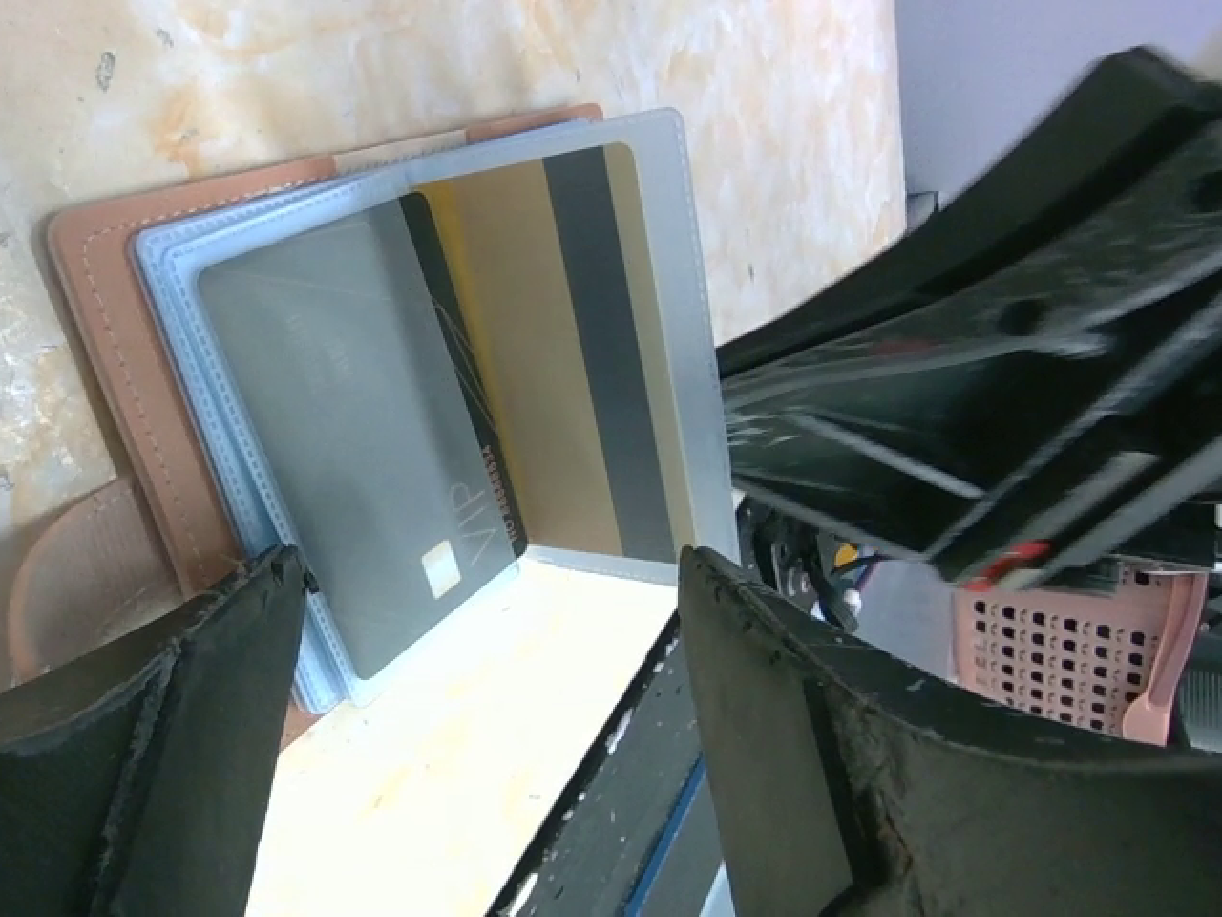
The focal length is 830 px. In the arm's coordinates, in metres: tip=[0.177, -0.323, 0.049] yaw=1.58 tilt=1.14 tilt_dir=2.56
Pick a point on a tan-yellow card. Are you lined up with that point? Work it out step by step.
Tan-yellow card: pixel (508, 325)
Spot straight below the gripper: (383, 553)
Offset right in the image ≈ 0.021 m
Offset up in the image ≈ 0.047 m
Image right, in the arm's axes = (cos(yaw), sin(yaw)) = (cos(1.58), sin(1.58)) = (-0.009, 1.000)
Image up, in the arm's axes = (-sin(yaw), cos(yaw)) = (-1.000, -0.009)
Move = offset right × image right + offset up × image up = 0.021 × (-0.009, 1.000) + 0.047 × (-1.000, -0.009) = (-0.047, 0.021) m
Target = tip + move = (0.177, -0.323) + (-0.047, 0.021) = (0.130, -0.302) m
Length of the move = √((-0.047)² + 0.021²) = 0.051 m
Lined up (within 0.02 m)? 0.051 ≥ 0.02, so no
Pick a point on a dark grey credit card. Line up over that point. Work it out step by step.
Dark grey credit card: pixel (344, 430)
Spot straight below the gripper: (383, 553)
Offset right in the image ≈ -0.011 m
Offset up in the image ≈ 0.024 m
Image right, in the arm's axes = (cos(yaw), sin(yaw)) = (cos(1.58), sin(1.58)) = (-0.009, 1.000)
Image up, in the arm's axes = (-sin(yaw), cos(yaw)) = (-1.000, -0.009)
Move = offset right × image right + offset up × image up = -0.011 × (-0.009, 1.000) + 0.024 × (-1.000, -0.009) = (-0.024, -0.011) m
Target = tip + move = (0.177, -0.323) + (-0.024, -0.011) = (0.153, -0.334) m
Length of the move = √((-0.024)² + (-0.011)²) = 0.026 m
Lined up already (within 0.02 m)? 0.026 ≥ 0.02, so no
